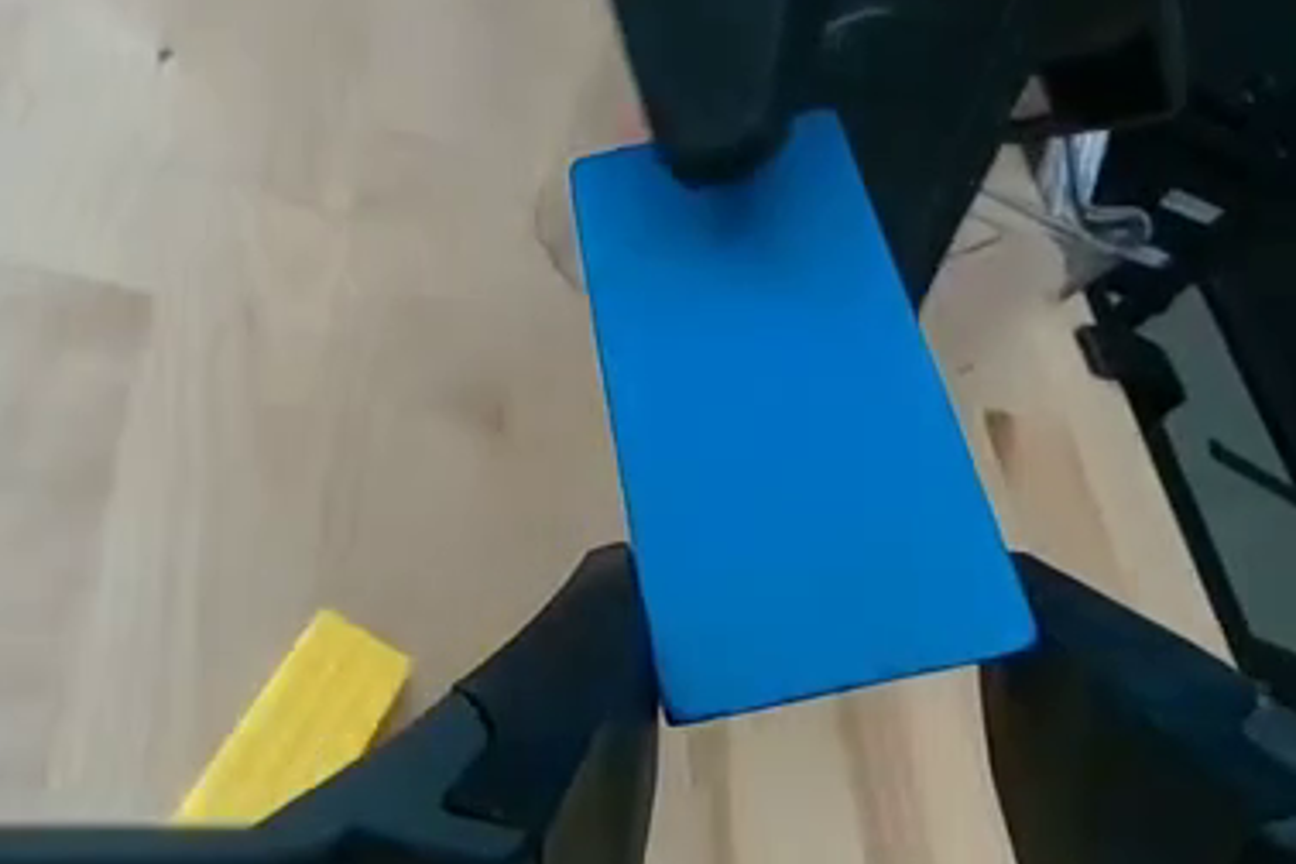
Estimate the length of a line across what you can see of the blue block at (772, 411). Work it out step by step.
True size ≈ 2.8 cm
Edges: (620, 444), (938, 376)
Size in the image = √((938 - 620)² + (444 - 376)²) = 325 px
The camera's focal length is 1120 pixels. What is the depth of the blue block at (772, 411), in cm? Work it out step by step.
Distance from the camera = focal length · true size / size in the image = 1120 · 2.8 / 325 = 9.6 cm
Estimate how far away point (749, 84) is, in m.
0.100
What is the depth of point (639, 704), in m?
0.087
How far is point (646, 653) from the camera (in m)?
0.089
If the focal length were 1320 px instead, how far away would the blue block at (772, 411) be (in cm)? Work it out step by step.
Distance from the camera = focal length · true size / size in the image = 1320 · 2.8 / 325 = 11.4 cm
